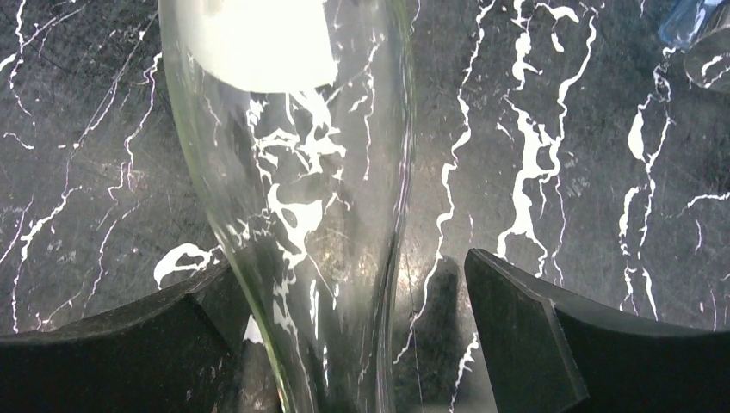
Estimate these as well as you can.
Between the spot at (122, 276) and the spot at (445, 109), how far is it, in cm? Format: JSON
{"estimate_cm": 15.9}
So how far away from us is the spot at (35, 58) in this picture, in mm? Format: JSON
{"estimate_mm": 163}
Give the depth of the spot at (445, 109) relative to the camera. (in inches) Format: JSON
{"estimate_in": 7.1}
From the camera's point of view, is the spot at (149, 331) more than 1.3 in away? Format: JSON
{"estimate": true}
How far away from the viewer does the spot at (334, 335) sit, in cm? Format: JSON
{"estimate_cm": 14.5}
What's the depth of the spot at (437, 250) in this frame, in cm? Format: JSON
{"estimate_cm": 16.4}
